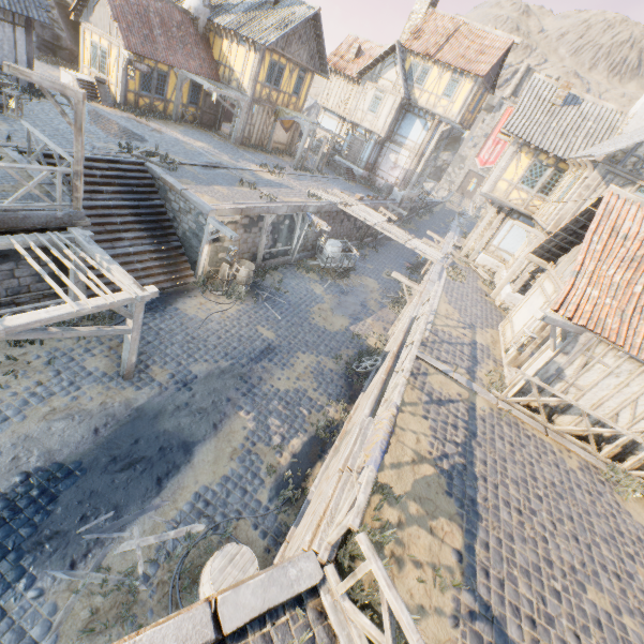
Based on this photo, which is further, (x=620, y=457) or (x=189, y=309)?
(x=189, y=309)

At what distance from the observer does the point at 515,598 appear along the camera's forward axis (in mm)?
5635

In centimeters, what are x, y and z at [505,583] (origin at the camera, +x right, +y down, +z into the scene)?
(297, 425, 576)

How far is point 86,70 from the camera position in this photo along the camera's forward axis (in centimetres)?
1942

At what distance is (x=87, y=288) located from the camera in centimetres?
1117

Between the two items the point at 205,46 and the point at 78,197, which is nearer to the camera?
the point at 78,197

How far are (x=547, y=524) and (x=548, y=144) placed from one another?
18.2m

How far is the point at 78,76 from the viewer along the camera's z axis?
1795 centimetres

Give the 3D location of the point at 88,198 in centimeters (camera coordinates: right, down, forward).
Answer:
(-831, -439, 1188)

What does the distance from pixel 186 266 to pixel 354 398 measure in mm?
8704

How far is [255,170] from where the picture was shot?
19.7 metres

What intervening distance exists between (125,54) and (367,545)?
23253mm

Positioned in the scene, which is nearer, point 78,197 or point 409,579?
point 409,579

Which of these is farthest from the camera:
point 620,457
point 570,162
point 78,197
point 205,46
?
point 205,46

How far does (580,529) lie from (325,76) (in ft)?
94.2

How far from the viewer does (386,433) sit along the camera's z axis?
18.3ft

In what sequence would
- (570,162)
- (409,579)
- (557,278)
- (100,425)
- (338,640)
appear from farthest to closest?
1. (570,162)
2. (557,278)
3. (100,425)
4. (409,579)
5. (338,640)

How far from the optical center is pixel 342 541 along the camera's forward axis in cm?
521

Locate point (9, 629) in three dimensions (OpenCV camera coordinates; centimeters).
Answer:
(-493, 483, 539)

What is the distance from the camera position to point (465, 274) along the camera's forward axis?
1969 cm

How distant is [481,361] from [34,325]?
1220cm

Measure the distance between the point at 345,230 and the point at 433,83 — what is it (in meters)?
13.4

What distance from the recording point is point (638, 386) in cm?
895
